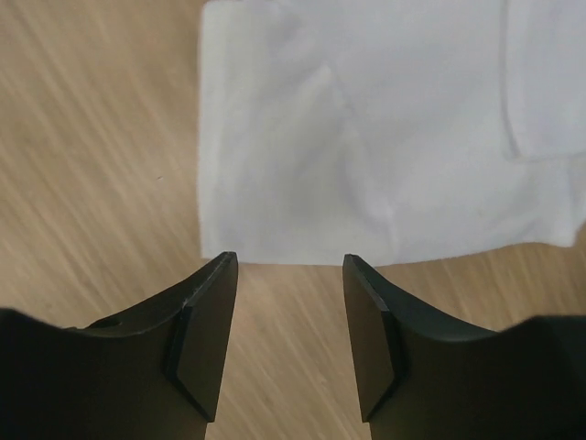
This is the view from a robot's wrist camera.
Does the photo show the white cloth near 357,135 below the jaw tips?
No.
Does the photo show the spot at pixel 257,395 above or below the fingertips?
The spot at pixel 257,395 appears below the fingertips in the photo.
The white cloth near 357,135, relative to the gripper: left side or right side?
Looks like right.
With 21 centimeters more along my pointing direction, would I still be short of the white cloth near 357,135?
no
